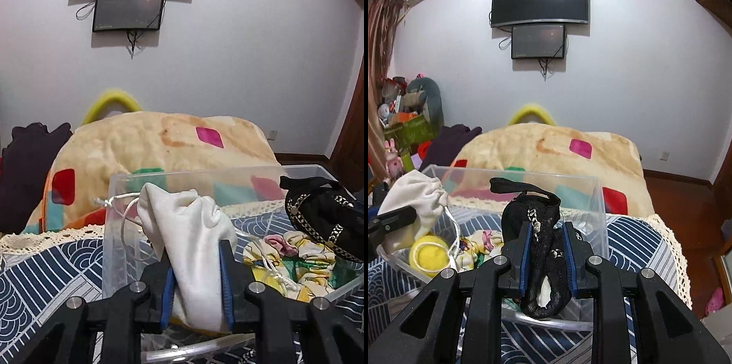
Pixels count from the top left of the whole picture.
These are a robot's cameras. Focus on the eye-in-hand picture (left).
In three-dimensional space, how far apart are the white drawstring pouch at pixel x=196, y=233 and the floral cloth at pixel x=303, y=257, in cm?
10.6 cm
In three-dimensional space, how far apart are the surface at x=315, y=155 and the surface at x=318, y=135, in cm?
25.9 cm
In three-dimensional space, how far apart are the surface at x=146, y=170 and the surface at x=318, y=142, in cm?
210.2 cm
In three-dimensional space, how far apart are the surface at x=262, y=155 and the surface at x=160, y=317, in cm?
70.7 cm
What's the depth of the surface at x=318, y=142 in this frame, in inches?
74.5 in
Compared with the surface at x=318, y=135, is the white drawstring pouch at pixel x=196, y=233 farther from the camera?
No
